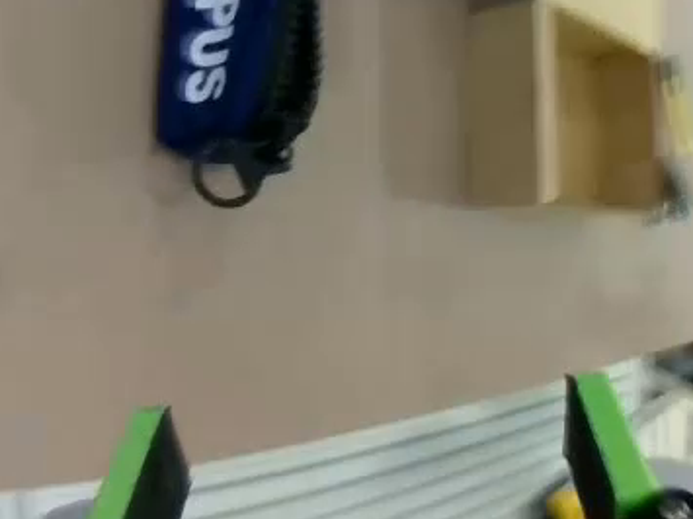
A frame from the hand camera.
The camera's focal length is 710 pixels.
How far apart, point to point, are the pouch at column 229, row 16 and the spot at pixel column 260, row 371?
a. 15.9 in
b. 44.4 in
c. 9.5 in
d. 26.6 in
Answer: c
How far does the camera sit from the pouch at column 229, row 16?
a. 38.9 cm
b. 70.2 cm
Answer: a
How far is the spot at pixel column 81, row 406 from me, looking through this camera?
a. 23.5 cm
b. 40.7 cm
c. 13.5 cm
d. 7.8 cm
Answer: b
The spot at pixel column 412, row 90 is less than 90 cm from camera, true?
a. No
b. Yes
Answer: b
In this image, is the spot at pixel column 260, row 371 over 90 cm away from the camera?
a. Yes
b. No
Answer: b
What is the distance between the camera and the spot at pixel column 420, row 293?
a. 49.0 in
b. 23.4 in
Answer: b
